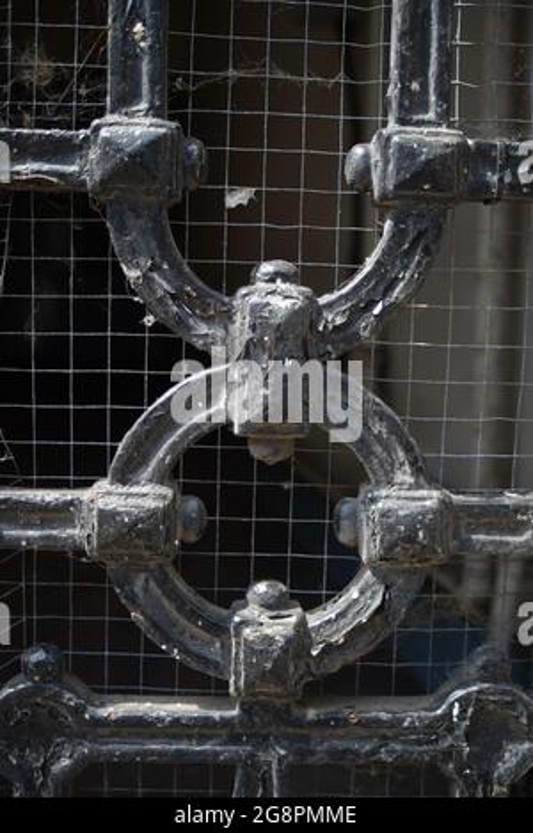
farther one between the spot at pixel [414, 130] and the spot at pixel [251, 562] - the spot at pixel [251, 562]
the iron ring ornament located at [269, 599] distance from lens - 27.4 inches
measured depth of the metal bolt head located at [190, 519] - 27.5 inches
